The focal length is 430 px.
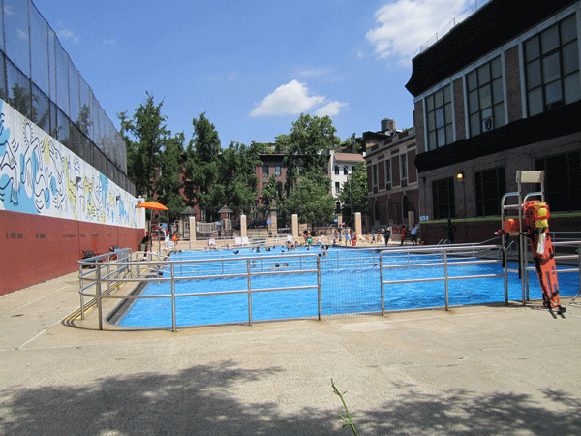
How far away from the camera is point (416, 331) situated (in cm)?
640

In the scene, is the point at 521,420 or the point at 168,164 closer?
the point at 521,420

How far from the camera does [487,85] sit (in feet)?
79.2

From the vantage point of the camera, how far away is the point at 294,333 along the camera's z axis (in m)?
6.48

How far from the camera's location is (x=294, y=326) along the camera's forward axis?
7.08m

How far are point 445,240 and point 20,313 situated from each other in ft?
78.1

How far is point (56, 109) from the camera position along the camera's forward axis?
1650 centimetres

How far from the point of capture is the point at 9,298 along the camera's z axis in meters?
10.6

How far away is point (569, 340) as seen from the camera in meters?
5.72

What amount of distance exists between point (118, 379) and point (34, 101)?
12.7 m

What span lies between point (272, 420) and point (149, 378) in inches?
69.4

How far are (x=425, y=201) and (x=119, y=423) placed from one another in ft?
96.4

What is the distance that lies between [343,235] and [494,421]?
40.6m

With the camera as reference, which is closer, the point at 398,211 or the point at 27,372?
the point at 27,372

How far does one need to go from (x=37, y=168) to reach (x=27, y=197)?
1432 millimetres

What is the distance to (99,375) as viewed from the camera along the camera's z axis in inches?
188

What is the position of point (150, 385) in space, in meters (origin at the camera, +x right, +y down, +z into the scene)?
(-1.42, 1.70, 4.39)

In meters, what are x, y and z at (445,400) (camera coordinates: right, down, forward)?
(1.39, 1.63, 3.85)

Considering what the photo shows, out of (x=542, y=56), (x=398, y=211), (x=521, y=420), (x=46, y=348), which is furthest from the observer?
(x=398, y=211)

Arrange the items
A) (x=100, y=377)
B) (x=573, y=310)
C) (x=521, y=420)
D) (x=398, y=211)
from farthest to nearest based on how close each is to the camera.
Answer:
(x=398, y=211) → (x=573, y=310) → (x=100, y=377) → (x=521, y=420)

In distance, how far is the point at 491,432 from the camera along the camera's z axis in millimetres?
3254

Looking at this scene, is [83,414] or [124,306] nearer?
[83,414]

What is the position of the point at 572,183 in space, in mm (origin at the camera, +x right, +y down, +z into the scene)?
(12437, -1515, 19016)
